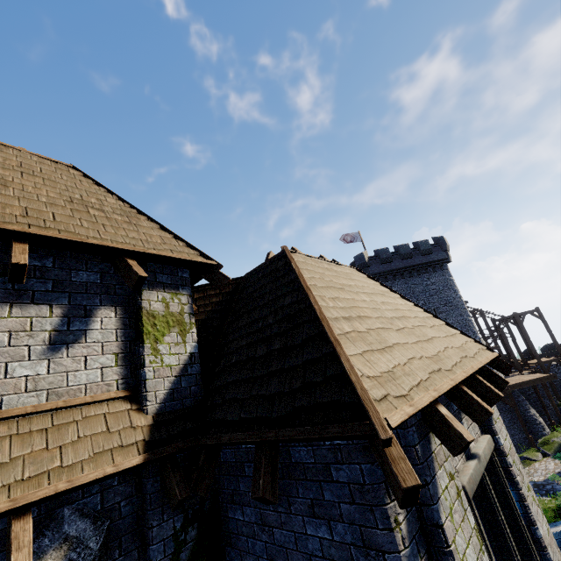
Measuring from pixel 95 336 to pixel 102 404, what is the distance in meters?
0.98

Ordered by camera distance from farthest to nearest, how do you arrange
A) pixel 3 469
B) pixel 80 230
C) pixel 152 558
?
pixel 80 230 > pixel 152 558 > pixel 3 469

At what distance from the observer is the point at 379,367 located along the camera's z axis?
10.7 feet

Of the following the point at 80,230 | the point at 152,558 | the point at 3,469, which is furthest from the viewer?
the point at 80,230

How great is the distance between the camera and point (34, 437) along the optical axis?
127 inches

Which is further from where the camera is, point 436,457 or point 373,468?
point 436,457

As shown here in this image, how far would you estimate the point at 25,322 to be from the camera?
370cm

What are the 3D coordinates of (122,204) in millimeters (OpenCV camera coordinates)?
(-3402, -1630, 6031)

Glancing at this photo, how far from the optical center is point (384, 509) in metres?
2.78

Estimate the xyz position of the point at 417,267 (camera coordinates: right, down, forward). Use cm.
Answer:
(1625, -151, 3322)

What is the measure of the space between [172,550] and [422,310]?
7144mm

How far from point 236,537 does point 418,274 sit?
111 ft

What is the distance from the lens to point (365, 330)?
13.6 ft

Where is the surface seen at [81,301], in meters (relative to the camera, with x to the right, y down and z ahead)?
(-3.01, 0.32, 4.23)

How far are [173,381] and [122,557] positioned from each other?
82.4 inches

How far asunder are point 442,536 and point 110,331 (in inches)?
193

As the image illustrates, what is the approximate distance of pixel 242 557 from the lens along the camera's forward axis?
3996 mm

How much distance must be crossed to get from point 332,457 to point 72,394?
3.45 m

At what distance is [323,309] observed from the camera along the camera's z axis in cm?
404

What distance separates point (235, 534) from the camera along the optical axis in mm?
4141

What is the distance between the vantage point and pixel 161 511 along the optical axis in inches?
148

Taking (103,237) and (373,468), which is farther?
(103,237)

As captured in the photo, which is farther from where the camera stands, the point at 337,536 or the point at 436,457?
the point at 436,457
